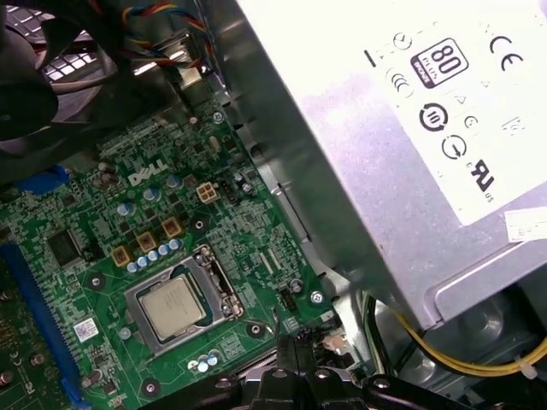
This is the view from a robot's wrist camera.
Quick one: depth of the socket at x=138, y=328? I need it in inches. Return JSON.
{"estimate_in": 8.4}
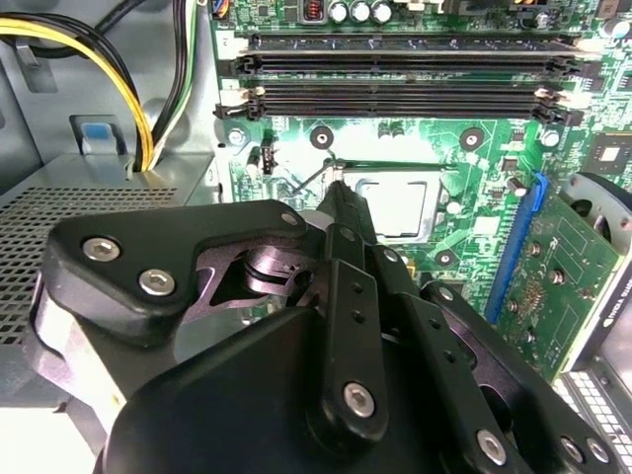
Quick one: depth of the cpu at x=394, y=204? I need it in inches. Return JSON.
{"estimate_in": 8.4}
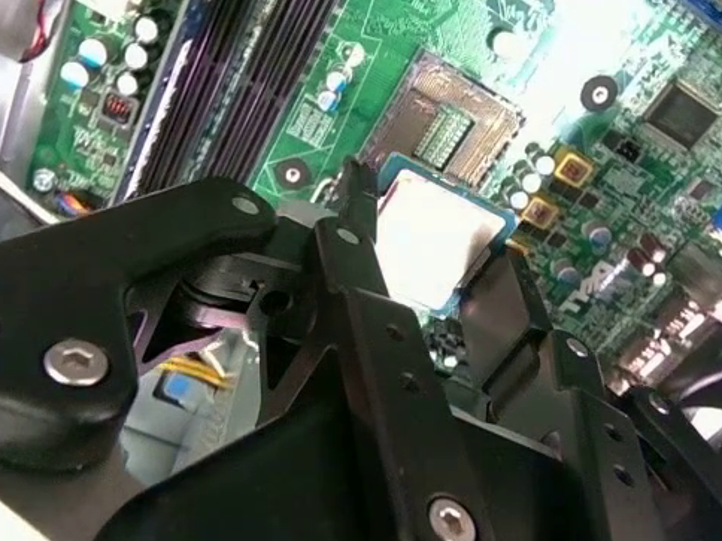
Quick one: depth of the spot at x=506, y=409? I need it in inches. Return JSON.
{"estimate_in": 4.8}
